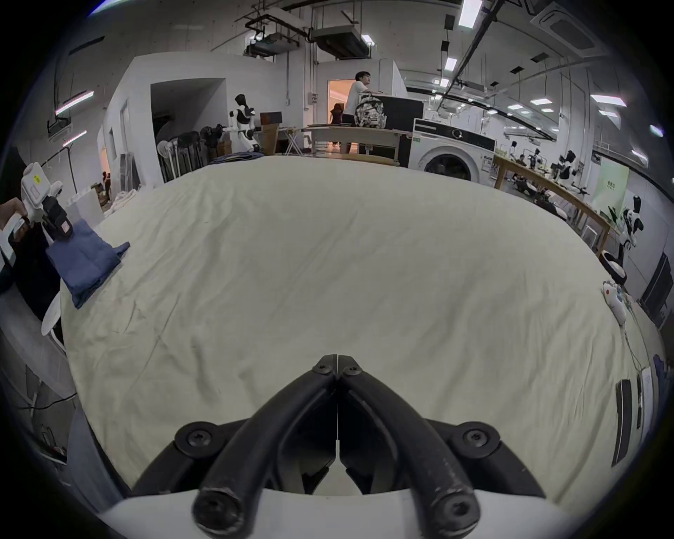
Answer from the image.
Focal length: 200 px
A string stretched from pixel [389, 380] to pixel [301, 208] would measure 0.336 m.
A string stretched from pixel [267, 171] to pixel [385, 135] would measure 1.058 m.
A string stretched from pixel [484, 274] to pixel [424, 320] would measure 0.144 m.
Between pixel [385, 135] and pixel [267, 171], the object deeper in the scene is pixel [385, 135].
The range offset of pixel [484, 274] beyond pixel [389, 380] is 0.095 m.
